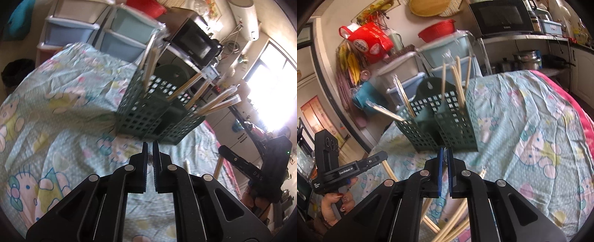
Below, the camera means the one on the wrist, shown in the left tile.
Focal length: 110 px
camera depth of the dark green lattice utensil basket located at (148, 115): 20.3 centimetres
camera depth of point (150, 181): 18.2 centimetres
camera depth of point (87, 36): 44.2 centimetres
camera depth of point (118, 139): 21.1 centimetres
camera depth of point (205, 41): 65.7 centimetres
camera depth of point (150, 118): 21.0 centimetres
